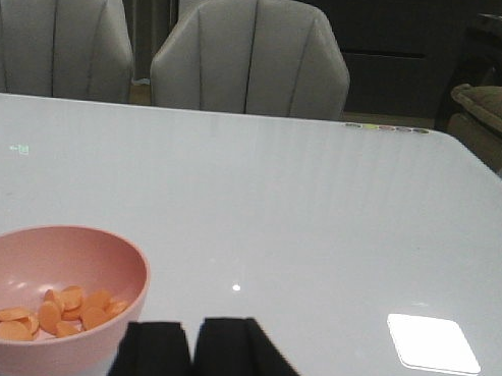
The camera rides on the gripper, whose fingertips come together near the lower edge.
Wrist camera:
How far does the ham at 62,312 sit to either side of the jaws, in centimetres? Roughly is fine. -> The arm's lateral step to align the jaws with the ham at 62,312 is 9cm left.
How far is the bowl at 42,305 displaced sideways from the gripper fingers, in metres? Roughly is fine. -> The lateral move that lines the hand up with the bowl at 42,305 is 0.11m left.
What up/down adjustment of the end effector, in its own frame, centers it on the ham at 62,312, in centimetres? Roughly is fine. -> The TCP, moving up or down in the gripper's own frame to center on the ham at 62,312, needs to go 12cm down.
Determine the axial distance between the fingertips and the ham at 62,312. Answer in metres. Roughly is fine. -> The gripper's remaining advance to be level with the ham at 62,312 is 0.22m.
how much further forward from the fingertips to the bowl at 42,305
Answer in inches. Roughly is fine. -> The forward distance from the fingertips along the tool axis to the bowl at 42,305 is 9in.
